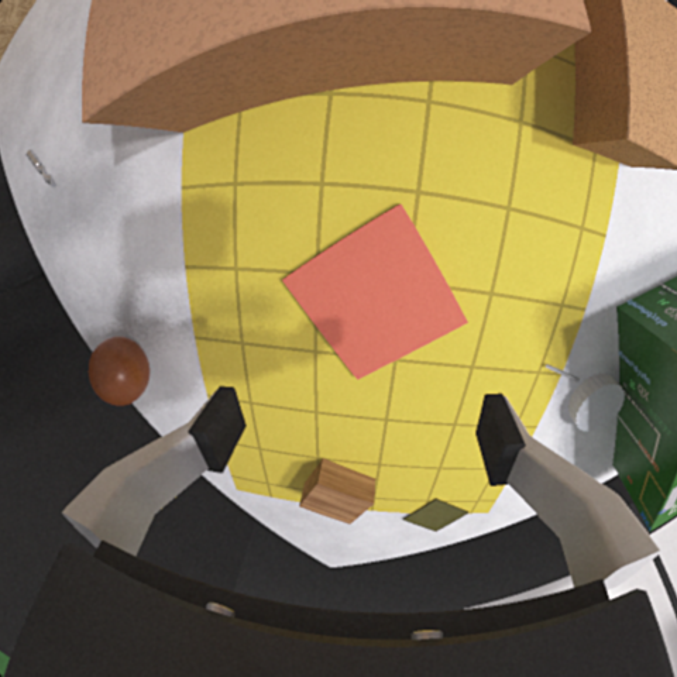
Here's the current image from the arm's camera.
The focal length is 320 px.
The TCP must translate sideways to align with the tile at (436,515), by 7 cm to the right.
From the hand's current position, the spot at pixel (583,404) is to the right.
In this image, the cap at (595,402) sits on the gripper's right.
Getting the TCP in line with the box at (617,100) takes 12 cm to the right and 13 cm up.
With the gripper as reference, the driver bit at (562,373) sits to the right.
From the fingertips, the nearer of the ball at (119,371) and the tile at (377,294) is the tile.
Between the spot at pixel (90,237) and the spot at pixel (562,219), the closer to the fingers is the spot at pixel (562,219).
